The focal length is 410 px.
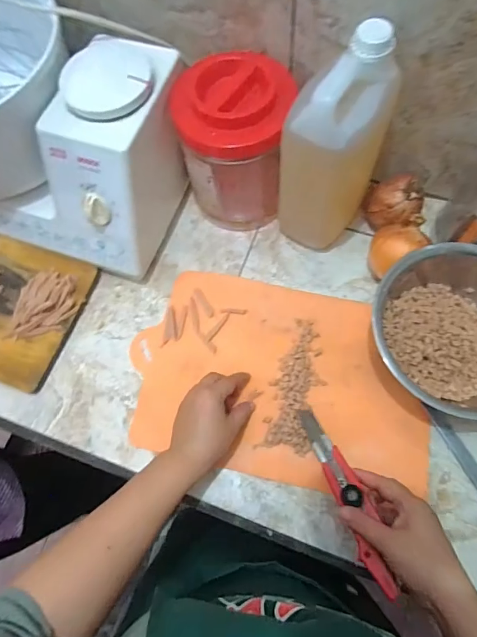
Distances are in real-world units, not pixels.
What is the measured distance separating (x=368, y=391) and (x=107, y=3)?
1.888 feet

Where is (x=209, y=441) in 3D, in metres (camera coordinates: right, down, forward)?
(-0.030, 0.127, 0.422)

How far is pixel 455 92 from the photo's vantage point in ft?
1.441

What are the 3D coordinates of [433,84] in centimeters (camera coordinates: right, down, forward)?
(21.2, -25.3, 44.3)

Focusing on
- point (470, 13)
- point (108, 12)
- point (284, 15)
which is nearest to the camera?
point (470, 13)

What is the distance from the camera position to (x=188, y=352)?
0.527 meters

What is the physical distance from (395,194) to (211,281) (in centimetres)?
26.3

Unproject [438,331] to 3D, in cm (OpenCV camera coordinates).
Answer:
(22.8, 1.4, 46.5)

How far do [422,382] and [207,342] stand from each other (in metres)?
0.265

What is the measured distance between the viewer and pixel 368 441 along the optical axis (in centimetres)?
47.6

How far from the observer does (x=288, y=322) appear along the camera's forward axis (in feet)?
1.752

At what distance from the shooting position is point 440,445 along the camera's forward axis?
0.470 metres

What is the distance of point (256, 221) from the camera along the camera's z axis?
0.589m

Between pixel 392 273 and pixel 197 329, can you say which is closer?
pixel 392 273

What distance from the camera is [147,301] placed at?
56.2cm

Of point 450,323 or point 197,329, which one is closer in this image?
point 450,323

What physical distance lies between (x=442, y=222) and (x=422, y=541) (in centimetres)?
37.0

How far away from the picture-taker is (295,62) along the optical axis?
1.570 ft

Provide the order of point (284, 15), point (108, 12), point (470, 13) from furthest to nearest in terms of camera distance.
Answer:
point (108, 12)
point (284, 15)
point (470, 13)

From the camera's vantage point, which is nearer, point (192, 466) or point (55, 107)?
point (192, 466)

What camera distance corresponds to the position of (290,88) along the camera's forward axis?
441 mm

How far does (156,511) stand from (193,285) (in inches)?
11.38

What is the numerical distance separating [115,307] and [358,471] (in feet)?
1.211
